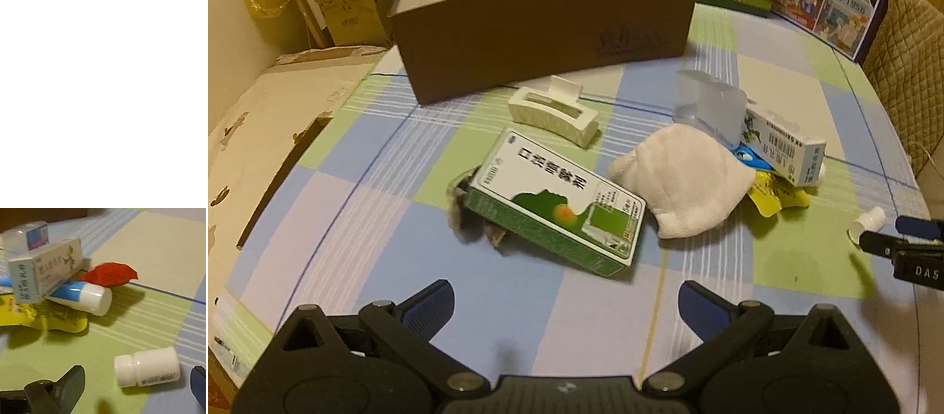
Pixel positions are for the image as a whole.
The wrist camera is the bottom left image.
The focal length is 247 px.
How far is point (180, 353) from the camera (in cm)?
21.3
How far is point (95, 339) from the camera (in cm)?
22.7
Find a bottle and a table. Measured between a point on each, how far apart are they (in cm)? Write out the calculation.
Bottle: at (148, 367), depth ≈ 17.8 cm
Table: at (204, 255), depth ≈ 30.8 cm
Difference in the image plane ≈ 13.9 cm
Depth difference = 30.8 − 17.8 = 13.0 cm
Distance = √(difference in the image plane² + depth difference²) = √(13.9² + 13.0²) = 19.0 cm
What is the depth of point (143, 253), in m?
0.315
